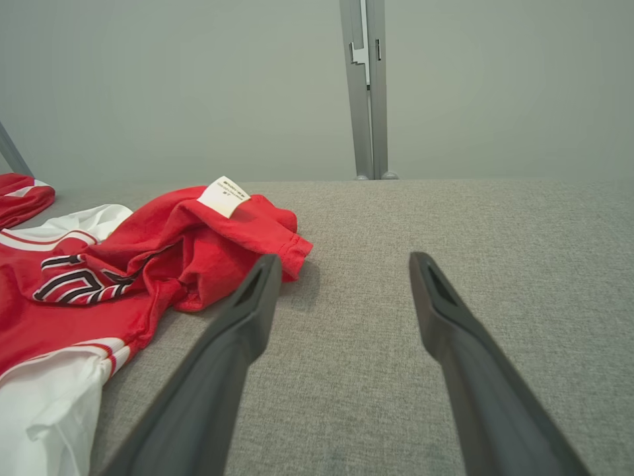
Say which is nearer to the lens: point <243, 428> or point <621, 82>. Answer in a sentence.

Comparing point <243, 428> with point <621, 82>, the nearer to the camera is point <243, 428>.

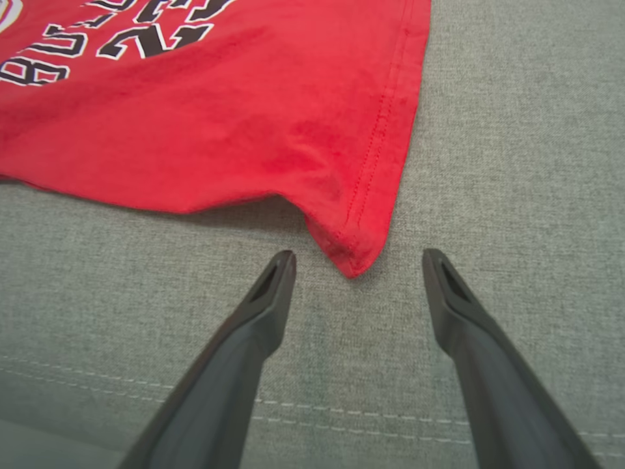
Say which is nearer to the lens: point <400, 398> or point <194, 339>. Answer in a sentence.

Comparing point <400, 398> with point <194, 339>, the nearer to the camera is point <400, 398>.

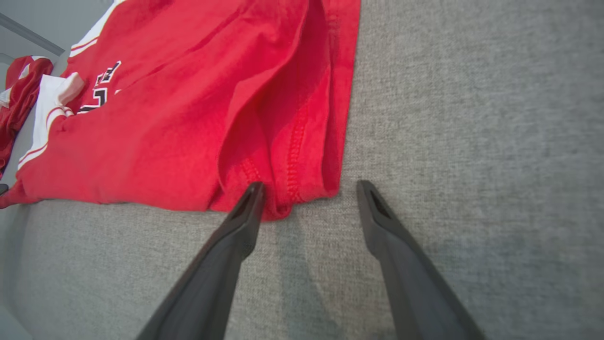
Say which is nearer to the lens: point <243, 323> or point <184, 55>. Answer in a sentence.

Comparing point <243, 323> with point <184, 55>, the nearer to the camera is point <243, 323>.

